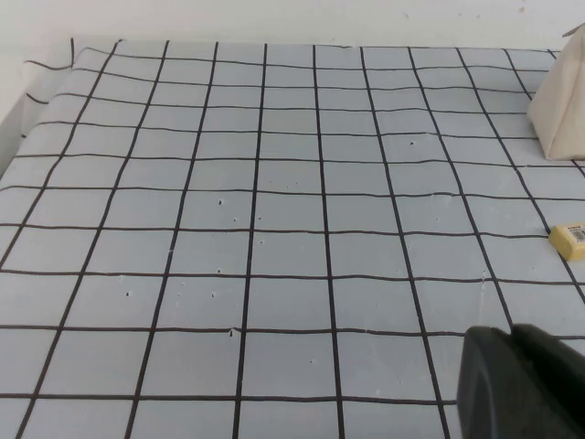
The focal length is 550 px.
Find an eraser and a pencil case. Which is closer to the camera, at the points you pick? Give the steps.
Eraser: at (569, 238), depth ~ 41.1 cm
Pencil case: at (559, 113), depth ~ 48.4 cm
Compare the depths: 41.1 < 48.4
Answer: eraser
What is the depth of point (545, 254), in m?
0.413
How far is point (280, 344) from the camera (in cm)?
34.8
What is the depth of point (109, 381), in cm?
32.7
